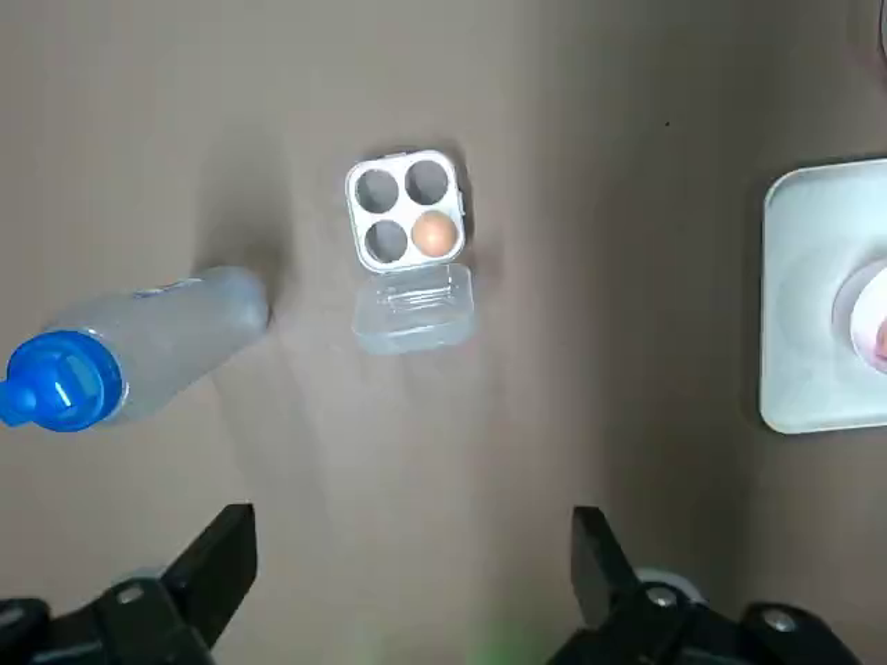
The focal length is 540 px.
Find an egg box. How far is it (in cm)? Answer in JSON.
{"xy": [417, 304], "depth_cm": 50.7}
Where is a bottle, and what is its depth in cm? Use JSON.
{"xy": [115, 356], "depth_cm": 33.5}
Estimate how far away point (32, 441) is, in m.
0.606
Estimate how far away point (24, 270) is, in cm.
55.8
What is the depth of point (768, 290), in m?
0.529
